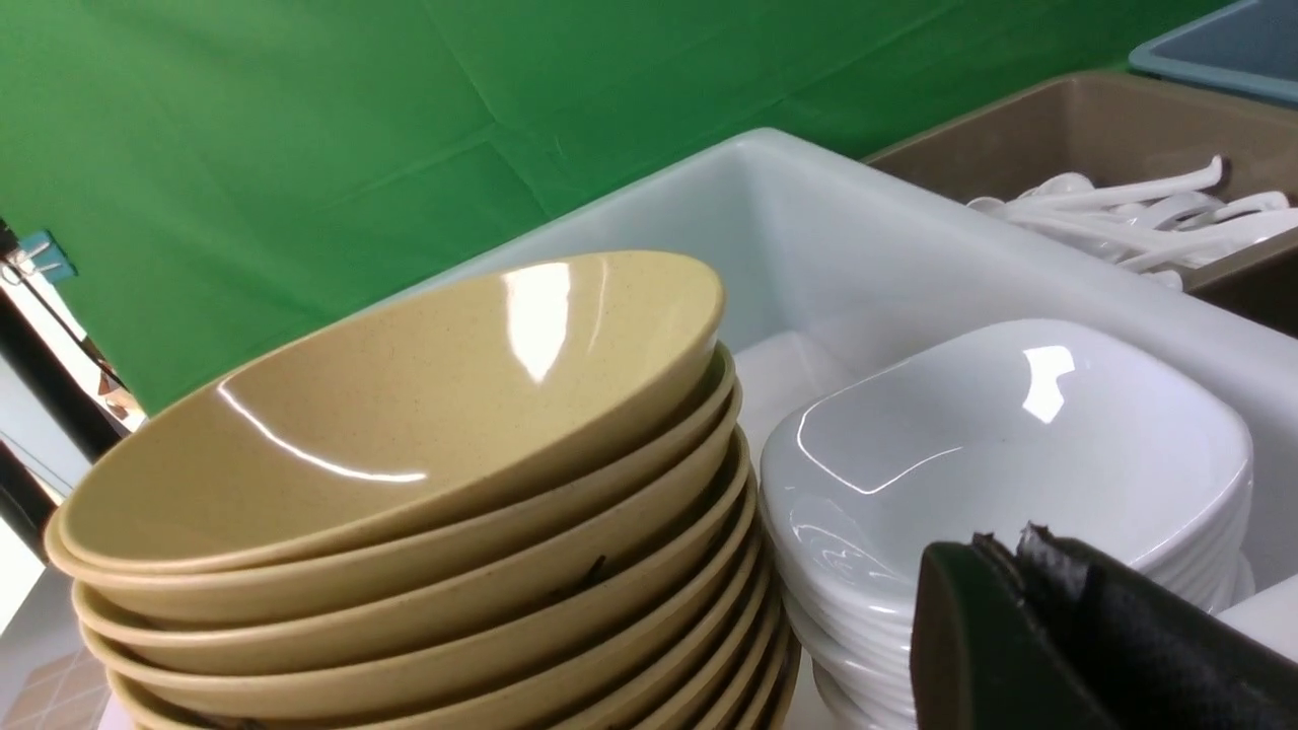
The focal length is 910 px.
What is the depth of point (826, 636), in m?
0.261
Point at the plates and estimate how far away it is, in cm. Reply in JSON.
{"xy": [1014, 446], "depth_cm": 30.2}
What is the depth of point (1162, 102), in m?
0.608
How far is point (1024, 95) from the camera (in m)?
0.671
